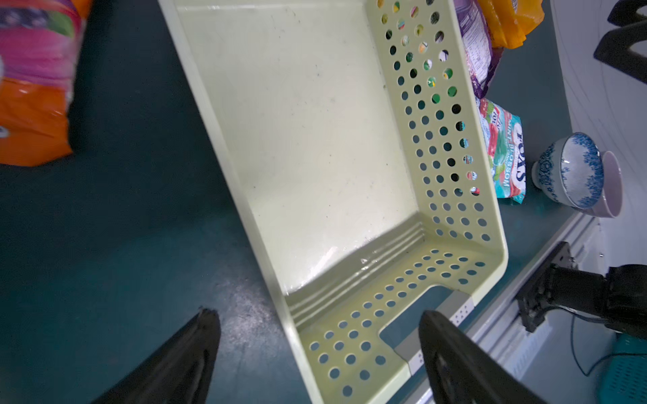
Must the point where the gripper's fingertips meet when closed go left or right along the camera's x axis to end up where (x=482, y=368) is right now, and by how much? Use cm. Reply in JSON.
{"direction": "right", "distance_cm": 4.6}

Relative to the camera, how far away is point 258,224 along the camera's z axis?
7.21 inches

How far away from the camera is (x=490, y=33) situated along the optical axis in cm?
31.6

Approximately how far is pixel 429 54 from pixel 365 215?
0.149m

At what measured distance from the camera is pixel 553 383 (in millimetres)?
426

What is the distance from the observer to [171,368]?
0.066 m

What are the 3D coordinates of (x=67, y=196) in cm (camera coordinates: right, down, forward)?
(-15.6, 0.1, 13.9)

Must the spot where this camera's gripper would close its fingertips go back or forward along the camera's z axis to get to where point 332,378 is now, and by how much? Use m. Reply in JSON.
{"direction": "forward", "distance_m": 0.060}

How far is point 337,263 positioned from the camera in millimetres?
216

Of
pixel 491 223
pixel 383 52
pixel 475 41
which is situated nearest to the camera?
pixel 491 223

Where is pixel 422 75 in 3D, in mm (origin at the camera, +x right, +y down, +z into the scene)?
(96, -105, 212)

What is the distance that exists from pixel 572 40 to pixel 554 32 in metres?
0.105

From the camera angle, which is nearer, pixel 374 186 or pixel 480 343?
pixel 374 186

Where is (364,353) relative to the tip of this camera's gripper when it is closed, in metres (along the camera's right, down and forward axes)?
(0.032, 0.058, 0.071)

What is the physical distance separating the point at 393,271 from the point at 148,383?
0.719ft

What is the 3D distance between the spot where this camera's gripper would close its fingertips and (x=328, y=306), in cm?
12.4

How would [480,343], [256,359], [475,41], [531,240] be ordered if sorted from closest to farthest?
[256,359]
[475,41]
[480,343]
[531,240]

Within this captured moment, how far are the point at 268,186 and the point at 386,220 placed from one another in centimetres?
13.2

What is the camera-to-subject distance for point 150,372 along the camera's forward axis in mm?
64

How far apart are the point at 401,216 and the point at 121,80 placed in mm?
264

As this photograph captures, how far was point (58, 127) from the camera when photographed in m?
0.128

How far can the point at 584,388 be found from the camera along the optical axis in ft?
1.616

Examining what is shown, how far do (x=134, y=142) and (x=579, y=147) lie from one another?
2.026 ft

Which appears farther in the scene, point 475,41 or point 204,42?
point 475,41

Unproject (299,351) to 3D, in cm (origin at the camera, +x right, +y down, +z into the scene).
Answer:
(-1.1, 7.5, 11.7)

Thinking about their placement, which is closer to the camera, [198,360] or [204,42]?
[198,360]

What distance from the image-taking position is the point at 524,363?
37.9 centimetres
